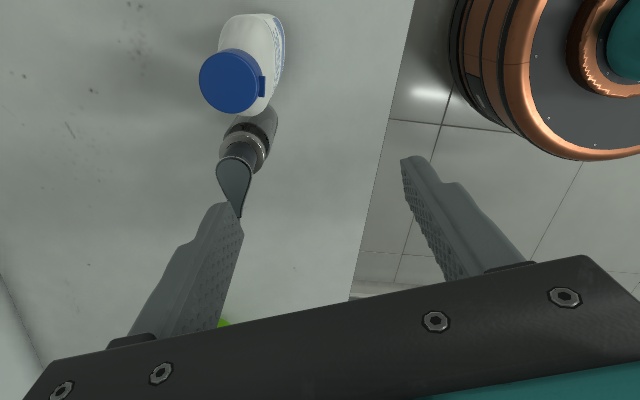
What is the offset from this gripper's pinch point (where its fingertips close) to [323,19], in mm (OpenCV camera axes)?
(5, -212, 241)

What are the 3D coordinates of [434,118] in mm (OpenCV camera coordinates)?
(416, -296, 1218)

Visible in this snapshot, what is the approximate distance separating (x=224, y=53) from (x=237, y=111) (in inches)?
1.45

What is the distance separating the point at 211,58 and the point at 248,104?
0.117ft

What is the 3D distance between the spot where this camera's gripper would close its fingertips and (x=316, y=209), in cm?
36.9

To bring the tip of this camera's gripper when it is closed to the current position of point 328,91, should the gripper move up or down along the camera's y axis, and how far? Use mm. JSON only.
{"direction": "up", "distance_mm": 140}

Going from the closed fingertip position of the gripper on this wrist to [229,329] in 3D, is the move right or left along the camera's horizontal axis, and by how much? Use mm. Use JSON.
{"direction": "left", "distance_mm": 17}

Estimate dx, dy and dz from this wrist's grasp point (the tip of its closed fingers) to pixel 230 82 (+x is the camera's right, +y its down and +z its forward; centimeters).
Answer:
(-5.8, -7.7, 6.8)

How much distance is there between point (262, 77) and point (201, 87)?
4.1cm

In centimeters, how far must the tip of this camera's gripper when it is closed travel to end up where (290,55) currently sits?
31.6

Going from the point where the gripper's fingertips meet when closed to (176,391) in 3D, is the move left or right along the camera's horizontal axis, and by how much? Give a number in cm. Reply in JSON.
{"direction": "left", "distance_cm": 2.4}

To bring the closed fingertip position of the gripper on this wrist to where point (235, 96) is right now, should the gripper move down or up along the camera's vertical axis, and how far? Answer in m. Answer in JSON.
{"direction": "up", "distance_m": 0.069}

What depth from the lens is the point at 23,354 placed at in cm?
64.1

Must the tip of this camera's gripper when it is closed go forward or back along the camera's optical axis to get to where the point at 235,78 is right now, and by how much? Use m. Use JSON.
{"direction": "forward", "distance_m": 0.067}

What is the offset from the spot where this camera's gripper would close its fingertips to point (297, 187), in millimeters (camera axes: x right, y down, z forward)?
(-33, -18, 349)

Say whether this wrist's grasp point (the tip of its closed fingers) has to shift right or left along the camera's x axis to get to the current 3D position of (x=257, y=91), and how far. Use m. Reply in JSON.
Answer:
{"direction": "left", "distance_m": 0.041}

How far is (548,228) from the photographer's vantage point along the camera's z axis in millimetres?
1471

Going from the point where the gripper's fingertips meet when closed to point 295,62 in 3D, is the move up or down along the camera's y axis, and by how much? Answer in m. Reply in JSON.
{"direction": "up", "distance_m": 0.170}

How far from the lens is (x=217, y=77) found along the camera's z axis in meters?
0.219

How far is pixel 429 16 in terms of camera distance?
1058 mm
